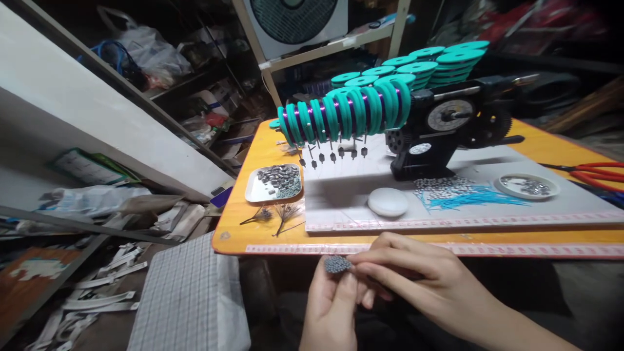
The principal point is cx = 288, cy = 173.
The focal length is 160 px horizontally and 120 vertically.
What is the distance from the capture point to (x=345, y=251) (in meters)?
0.240

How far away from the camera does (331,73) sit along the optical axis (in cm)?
78.4

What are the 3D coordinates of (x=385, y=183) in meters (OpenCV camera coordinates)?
(0.182, 0.024, 0.293)

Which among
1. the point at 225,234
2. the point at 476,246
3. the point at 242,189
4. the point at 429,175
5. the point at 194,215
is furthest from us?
the point at 194,215

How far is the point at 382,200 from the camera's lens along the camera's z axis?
9.81 inches

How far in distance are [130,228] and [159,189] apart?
281mm

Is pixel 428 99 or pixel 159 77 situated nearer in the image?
pixel 428 99

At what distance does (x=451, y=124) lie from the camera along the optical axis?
203 millimetres

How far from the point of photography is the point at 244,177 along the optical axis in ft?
1.434

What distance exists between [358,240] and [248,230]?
0.659 feet

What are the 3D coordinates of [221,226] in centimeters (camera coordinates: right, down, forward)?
(-14.5, 14.9, 33.4)

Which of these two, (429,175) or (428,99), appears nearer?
(428,99)

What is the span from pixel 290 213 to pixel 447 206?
0.255 metres

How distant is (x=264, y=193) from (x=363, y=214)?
8.60 inches

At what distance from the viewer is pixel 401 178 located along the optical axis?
11.43 inches

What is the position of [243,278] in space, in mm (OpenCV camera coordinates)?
(-220, 671, 752)

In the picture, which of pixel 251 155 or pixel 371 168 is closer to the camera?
pixel 371 168

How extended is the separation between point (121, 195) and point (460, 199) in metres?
1.176

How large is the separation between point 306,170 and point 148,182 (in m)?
0.931

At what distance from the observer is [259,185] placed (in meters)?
0.398

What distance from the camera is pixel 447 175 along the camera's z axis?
10.66 inches

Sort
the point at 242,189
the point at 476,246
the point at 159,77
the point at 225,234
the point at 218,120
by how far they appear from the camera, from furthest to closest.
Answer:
the point at 218,120, the point at 159,77, the point at 242,189, the point at 225,234, the point at 476,246

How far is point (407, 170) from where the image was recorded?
288 mm
